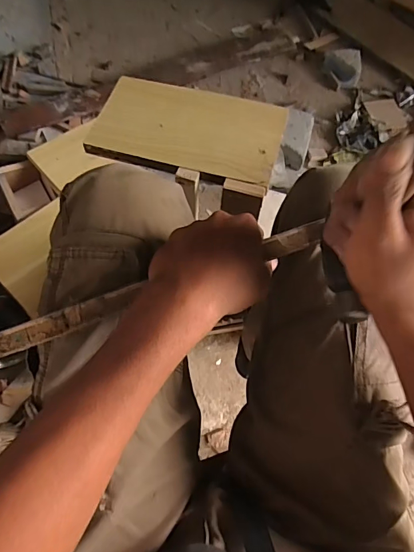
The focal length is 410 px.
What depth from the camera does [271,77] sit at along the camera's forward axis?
148.2cm

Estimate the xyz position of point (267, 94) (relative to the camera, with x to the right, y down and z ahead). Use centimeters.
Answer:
(21.2, -64.1, 144.9)

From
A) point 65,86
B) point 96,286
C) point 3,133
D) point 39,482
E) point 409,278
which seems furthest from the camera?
point 65,86

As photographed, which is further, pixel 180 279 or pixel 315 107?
pixel 315 107

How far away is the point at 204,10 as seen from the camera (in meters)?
1.651

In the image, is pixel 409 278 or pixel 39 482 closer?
pixel 39 482

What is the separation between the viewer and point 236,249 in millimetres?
311

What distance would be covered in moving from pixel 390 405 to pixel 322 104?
51.46 inches

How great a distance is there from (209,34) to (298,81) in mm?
402

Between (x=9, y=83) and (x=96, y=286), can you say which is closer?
(x=96, y=286)

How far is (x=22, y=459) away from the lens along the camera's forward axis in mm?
234

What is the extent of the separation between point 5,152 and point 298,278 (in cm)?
117.9

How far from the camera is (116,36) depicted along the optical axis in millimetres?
1564

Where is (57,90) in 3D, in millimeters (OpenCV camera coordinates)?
(-508, -633, 1398)

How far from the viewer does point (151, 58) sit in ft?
4.910

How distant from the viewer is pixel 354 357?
36.0cm

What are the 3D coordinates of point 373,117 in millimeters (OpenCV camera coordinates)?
(557, -530, 1375)

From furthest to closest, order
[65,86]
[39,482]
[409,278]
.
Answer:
[65,86]
[409,278]
[39,482]

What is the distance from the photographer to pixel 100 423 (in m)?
0.243

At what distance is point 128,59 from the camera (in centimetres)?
149.3

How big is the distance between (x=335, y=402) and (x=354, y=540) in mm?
109

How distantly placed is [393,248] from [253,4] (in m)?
1.797

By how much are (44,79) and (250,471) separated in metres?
1.472
